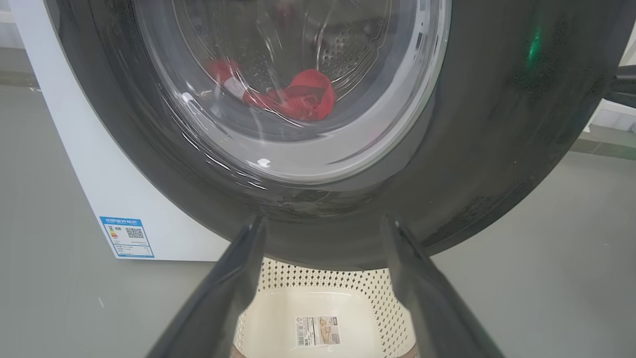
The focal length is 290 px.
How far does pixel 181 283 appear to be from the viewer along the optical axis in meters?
0.523

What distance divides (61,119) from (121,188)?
120 millimetres

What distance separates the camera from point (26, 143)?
0.721 metres

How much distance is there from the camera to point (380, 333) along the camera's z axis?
0.505m

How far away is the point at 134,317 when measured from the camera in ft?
1.503

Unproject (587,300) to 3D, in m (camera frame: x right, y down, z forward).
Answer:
(0.731, 0.328, 0.719)

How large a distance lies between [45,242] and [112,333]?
244 millimetres

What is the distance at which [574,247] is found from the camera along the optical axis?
0.888 m

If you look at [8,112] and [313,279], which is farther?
[8,112]

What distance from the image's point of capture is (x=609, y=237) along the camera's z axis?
95.4 centimetres

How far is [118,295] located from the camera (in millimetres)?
480

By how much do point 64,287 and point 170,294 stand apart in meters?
0.172

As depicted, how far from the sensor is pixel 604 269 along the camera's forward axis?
81.9 centimetres

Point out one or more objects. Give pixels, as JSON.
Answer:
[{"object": "door", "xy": [506, 117]}, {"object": "clothes", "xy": [294, 96]}]

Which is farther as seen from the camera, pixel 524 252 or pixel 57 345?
pixel 524 252

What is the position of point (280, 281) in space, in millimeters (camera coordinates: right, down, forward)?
(-73, 203, 552)

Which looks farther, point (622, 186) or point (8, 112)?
point (622, 186)

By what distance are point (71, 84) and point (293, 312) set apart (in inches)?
18.73
